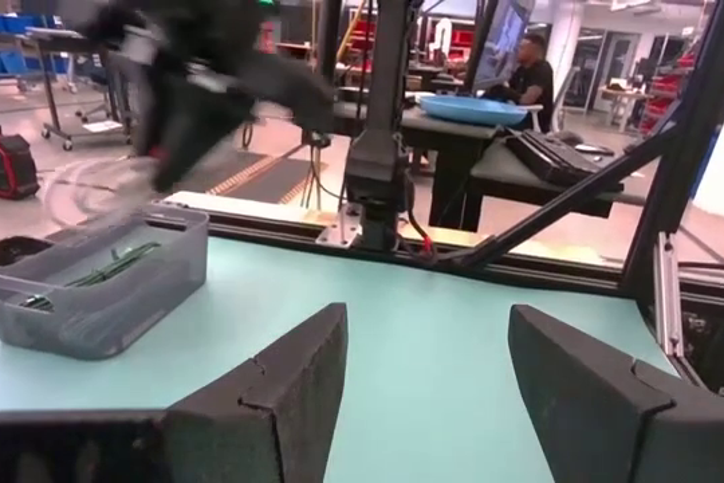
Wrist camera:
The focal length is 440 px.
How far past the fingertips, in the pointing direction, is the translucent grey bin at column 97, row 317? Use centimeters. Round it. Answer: The translucent grey bin at column 97, row 317 is 27cm ahead.
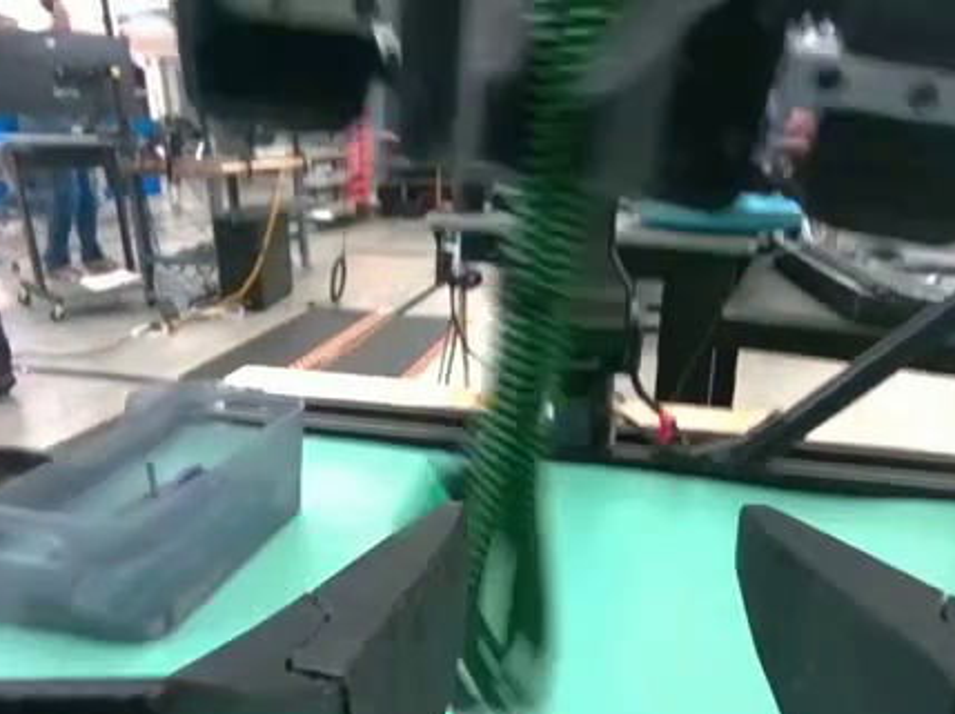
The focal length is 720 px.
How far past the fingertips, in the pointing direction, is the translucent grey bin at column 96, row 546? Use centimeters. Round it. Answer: The translucent grey bin at column 96, row 546 is 25cm ahead.
